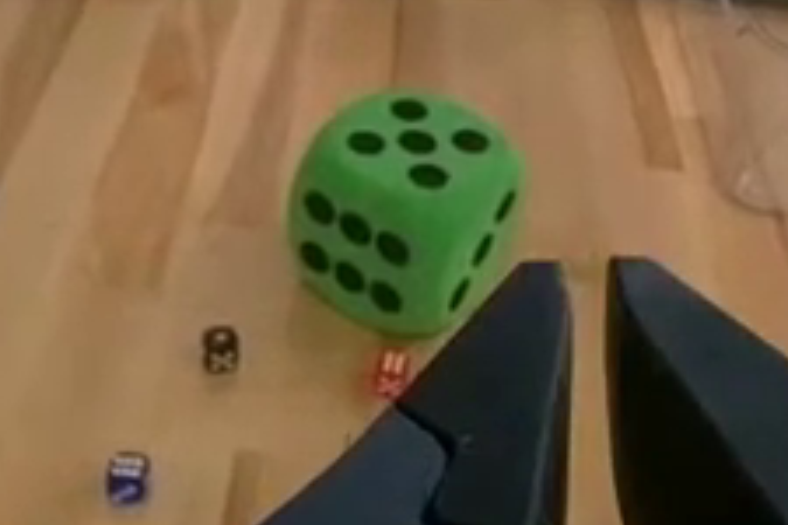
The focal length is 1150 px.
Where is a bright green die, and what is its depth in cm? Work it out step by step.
Pixel: (408, 183)
Opposite edges: (367, 322), (441, 100)
Apparent size = sqrt((441 - 367)^2 + (322 - 100)^2) = 234 px
Physical size ≈ 10.3 cm
Depth = focal length * physical size / apparent size = 1150 * 10.3 / 234 = 50.6 cm
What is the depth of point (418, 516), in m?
0.061
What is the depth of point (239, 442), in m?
0.450
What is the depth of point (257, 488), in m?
0.435
